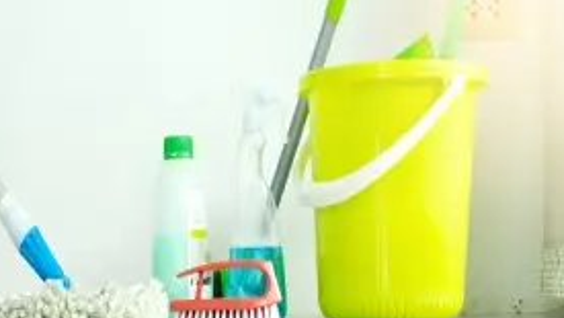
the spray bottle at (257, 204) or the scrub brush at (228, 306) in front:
the scrub brush
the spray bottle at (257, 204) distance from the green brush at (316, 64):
0.2 m
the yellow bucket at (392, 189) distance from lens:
2.6 m
